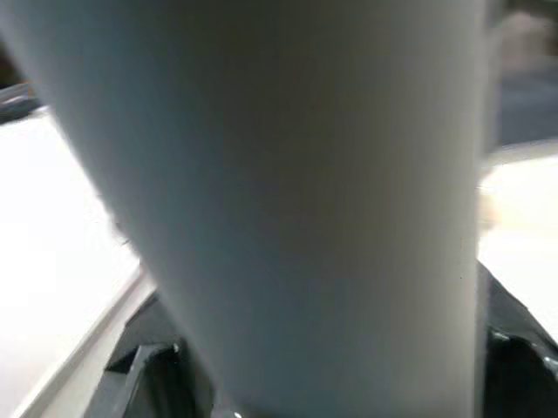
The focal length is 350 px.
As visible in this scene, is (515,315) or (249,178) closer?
(249,178)

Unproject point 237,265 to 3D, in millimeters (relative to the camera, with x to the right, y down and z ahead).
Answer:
(-6, 8, 48)

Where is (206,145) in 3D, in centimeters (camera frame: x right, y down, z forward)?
(-0.9, -0.7, 4.0)

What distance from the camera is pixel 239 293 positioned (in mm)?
51

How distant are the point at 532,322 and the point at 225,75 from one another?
0.07m

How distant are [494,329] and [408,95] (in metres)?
0.05

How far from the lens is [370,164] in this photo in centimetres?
4.1

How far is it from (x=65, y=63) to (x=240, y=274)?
0.114 feet

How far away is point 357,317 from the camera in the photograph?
0.05 metres

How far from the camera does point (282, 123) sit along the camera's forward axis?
0.125 ft

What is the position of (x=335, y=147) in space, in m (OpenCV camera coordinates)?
(0.006, -0.007, 0.039)

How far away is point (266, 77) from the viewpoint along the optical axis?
3.6cm

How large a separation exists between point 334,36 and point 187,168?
2.2 centimetres

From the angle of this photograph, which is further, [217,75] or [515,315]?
[515,315]

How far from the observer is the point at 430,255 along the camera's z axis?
1.95 inches

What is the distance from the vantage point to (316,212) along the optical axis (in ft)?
0.14

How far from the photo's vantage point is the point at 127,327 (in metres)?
0.07

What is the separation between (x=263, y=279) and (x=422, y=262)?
0.074 feet

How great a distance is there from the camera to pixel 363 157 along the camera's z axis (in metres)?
0.04

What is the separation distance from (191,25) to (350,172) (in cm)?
2.3
